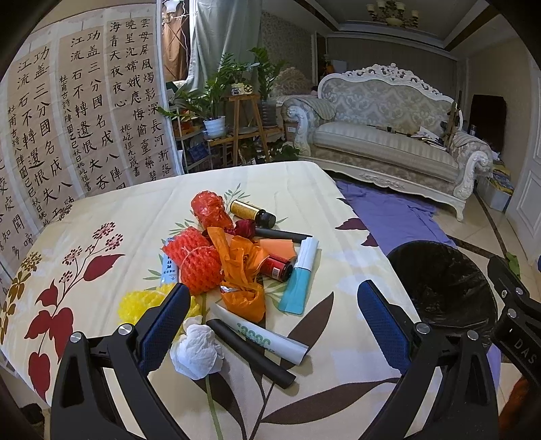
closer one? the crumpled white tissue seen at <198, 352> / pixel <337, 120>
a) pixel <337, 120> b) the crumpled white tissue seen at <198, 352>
b) the crumpled white tissue seen at <198, 352>
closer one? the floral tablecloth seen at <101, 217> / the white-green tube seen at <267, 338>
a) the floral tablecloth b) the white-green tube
b) the white-green tube
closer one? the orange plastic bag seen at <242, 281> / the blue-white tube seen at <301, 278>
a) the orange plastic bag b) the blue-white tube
a) the orange plastic bag
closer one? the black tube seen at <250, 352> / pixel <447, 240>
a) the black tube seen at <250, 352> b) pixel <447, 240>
a) the black tube seen at <250, 352>
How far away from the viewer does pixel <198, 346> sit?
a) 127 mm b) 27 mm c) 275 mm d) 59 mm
a) 127 mm
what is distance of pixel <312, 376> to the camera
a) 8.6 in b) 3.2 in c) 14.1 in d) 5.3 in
d) 5.3 in
